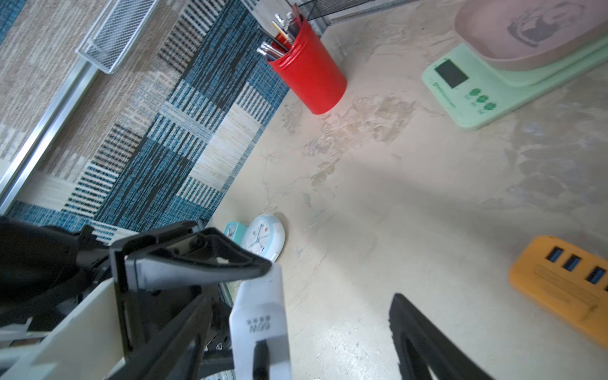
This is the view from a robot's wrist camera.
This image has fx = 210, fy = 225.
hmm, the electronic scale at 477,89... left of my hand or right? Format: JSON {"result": "right"}
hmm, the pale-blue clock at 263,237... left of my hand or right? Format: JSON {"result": "left"}
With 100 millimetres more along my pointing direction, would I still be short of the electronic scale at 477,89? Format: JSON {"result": true}
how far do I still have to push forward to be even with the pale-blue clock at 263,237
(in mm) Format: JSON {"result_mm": 273}
